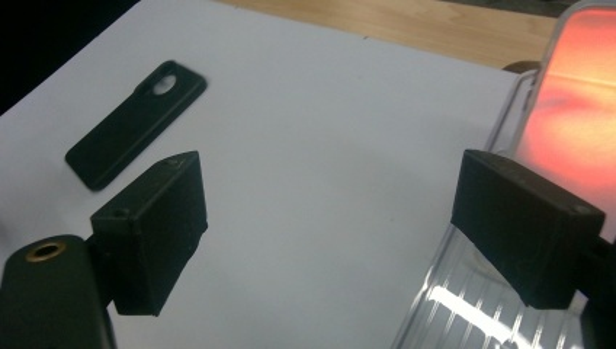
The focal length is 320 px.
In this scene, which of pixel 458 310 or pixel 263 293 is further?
pixel 263 293

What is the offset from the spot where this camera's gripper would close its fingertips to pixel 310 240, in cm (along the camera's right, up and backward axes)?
(-0.7, -4.2, -11.9)

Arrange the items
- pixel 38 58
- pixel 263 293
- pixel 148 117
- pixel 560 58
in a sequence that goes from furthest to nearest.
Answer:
pixel 38 58 → pixel 148 117 → pixel 263 293 → pixel 560 58

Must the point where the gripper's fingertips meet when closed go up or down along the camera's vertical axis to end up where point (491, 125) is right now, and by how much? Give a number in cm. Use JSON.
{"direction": "up", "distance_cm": 4.3}

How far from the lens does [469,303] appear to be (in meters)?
0.18

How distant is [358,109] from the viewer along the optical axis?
0.923ft

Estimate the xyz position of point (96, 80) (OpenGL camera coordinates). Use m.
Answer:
(-0.280, 0.124, -0.416)

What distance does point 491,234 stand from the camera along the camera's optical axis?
3.34 inches

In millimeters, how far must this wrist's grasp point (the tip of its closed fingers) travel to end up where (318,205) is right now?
132

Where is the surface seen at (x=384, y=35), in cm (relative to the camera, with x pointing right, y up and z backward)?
(8.6, 15.4, -35.1)

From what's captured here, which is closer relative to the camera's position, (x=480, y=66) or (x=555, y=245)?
(x=555, y=245)

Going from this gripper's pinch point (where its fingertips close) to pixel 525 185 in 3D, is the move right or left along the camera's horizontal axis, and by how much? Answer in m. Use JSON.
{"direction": "right", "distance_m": 0.043}

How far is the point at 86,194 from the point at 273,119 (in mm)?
204

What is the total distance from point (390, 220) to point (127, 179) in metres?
0.25

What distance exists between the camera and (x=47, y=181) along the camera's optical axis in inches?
13.42

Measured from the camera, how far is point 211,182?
0.928 ft

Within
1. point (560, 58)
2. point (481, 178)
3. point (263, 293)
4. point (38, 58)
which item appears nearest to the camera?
point (481, 178)

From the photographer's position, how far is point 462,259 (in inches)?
7.75

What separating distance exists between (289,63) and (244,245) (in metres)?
0.20

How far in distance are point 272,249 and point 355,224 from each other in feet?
0.21

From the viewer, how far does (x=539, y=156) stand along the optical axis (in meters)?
0.17

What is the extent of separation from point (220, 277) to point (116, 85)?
30.8 cm

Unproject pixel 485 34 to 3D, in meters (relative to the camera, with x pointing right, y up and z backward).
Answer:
(0.178, 0.140, -0.313)

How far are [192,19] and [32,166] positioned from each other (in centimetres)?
26.8

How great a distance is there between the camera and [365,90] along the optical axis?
0.951 ft

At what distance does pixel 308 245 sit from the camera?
0.23 meters
